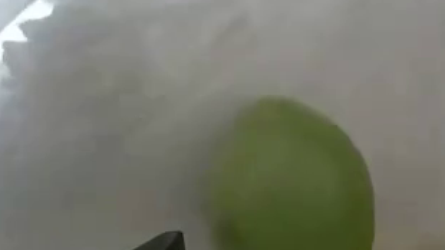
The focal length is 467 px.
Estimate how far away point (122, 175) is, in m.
0.12
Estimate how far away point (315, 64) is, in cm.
14.1
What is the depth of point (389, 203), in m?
0.16
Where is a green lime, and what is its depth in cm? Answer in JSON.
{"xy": [292, 206], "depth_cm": 12.7}
